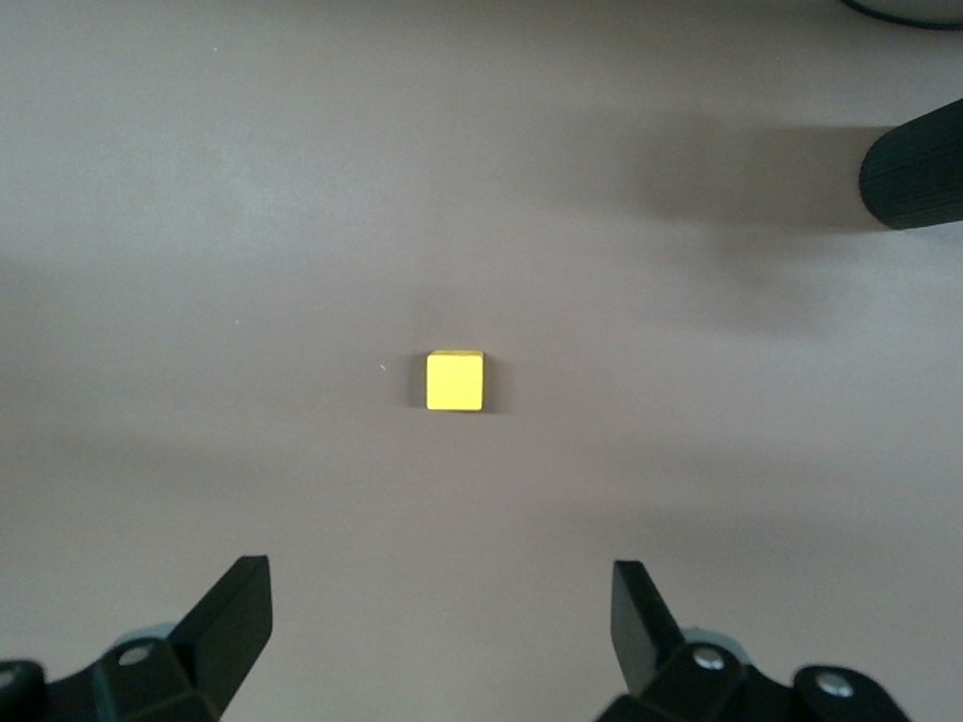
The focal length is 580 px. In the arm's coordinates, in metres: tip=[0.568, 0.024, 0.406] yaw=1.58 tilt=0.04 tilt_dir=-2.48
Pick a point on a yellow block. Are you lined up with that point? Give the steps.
Yellow block: at (456, 372)
Spot straight below the gripper: (479, 395)
Error right in the image ≈ -0.020 m
Error up in the image ≈ 0.021 m
Image right, in the arm's axes = (cos(yaw), sin(yaw)) = (cos(1.58), sin(1.58)) = (-0.009, 1.000)
Image up, in the arm's axes = (-sin(yaw), cos(yaw)) = (-1.000, -0.009)
Move = error right × image right + error up × image up = -0.020 × (-0.009, 1.000) + 0.021 × (-1.000, -0.009) = (-0.021, -0.020) m
Goal = tip + move = (0.568, 0.024) + (-0.021, -0.020) = (0.547, 0.004) m
Length of the move = √((-0.021)² + (-0.020)²) = 0.029 m
Lined up (within 0.02 m)? 0.029 ≥ 0.02, so no
